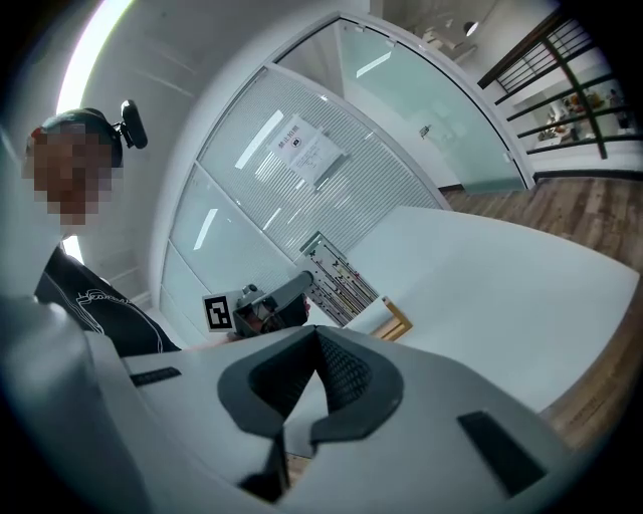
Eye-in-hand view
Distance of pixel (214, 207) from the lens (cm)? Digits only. 121.3
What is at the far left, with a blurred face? A person
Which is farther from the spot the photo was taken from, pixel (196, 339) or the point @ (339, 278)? pixel (196, 339)
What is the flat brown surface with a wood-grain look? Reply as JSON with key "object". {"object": "floor"}
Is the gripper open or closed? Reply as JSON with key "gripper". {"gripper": "open"}
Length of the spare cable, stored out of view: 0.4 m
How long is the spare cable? The spare cable is 0.4 m long.
